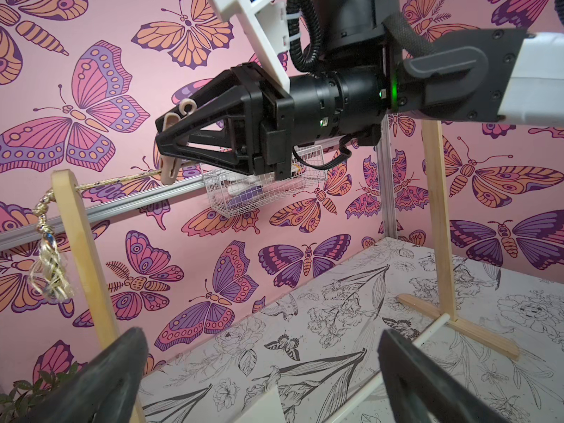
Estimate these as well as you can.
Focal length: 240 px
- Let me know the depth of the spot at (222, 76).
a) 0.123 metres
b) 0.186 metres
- b)
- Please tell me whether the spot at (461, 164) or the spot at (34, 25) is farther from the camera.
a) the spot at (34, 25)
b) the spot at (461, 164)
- b)
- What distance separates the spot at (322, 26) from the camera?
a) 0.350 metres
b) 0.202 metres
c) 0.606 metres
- b)
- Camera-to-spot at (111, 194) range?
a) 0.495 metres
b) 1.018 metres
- a)
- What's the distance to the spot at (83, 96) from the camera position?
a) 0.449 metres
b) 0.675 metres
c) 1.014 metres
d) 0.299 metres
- a)
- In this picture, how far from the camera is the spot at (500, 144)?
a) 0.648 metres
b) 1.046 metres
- a)
